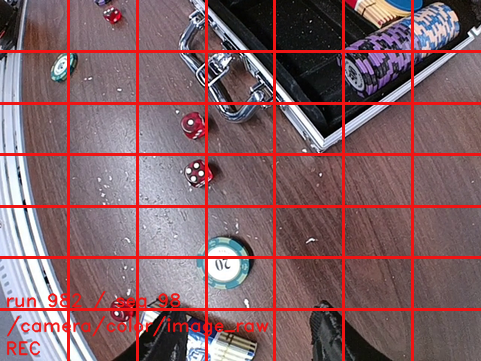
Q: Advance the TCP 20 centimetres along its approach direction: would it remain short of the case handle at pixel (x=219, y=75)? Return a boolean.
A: False
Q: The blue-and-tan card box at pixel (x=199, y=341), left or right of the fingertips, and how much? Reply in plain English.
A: To be in line with the blue-and-tan card box at pixel (x=199, y=341), the fingertips should slide 3 centimetres to the left.
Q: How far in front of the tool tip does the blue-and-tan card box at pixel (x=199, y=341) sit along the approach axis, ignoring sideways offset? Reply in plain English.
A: Depth-wise, along the approach, the blue-and-tan card box at pixel (x=199, y=341) lies in front of the fingers by 4 centimetres.
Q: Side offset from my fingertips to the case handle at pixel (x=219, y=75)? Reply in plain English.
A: The lateral offset of the case handle at pixel (x=219, y=75) from the gripper fingertips is 2 centimetres to the left.
